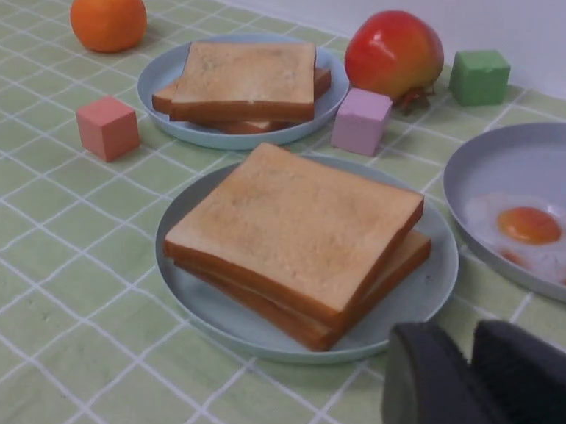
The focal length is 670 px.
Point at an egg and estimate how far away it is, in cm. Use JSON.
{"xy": [527, 228], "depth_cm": 42.7}
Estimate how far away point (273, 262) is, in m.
0.373
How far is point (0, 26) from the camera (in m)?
0.755
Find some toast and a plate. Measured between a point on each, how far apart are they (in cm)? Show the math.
Toast: pixel (298, 228), depth ≈ 39.1 cm
Plate: pixel (416, 300), depth ≈ 39.6 cm
Offset in the image plane ≈ 8.2 cm
Depth offset = 39.6 - 39.1 = 0.5 cm
Distance = √(offset in the image plane² + depth offset²) = √(8.2² + 0.5²) = 8.2 cm
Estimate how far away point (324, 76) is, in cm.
58.0
